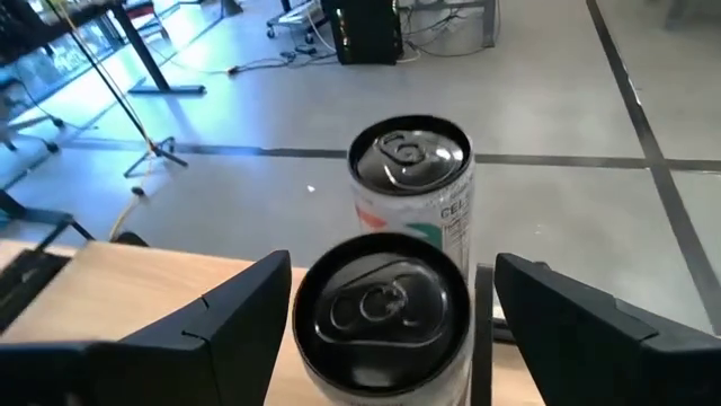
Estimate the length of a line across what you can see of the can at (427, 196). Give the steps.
Actual span ≈ 5.0 cm
Edges: (354, 193), (471, 199)
Span in the image = √((471 − 354)² + (199 − 193)²) = 117 px
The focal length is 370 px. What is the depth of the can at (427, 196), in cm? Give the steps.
Distance = focal length × actual span / span in the image = 370 × 5.0 / 117 = 15.8 cm
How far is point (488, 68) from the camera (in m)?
2.45
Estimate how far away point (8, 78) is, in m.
2.47
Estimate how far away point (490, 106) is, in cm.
215.5
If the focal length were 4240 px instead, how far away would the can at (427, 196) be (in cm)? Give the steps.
Distance = focal length × actual span / span in the image = 4240 × 5.0 / 117 = 181.2 cm
